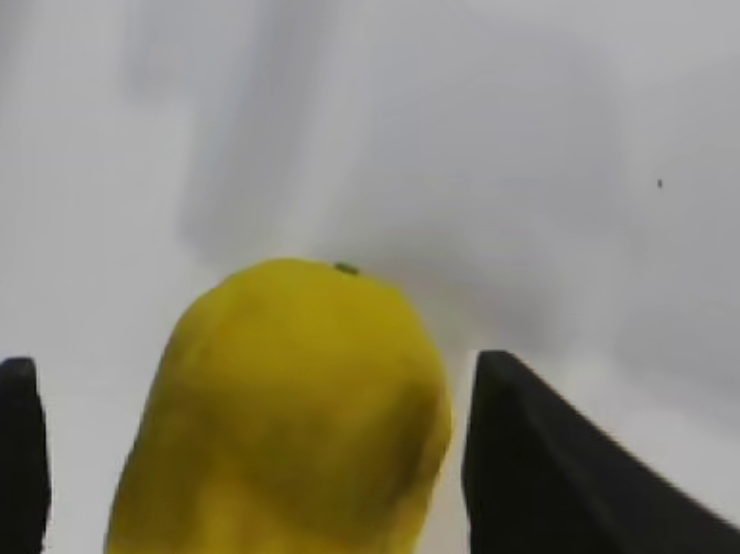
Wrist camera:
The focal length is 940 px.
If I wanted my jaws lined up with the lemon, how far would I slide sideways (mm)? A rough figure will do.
4 mm to the right
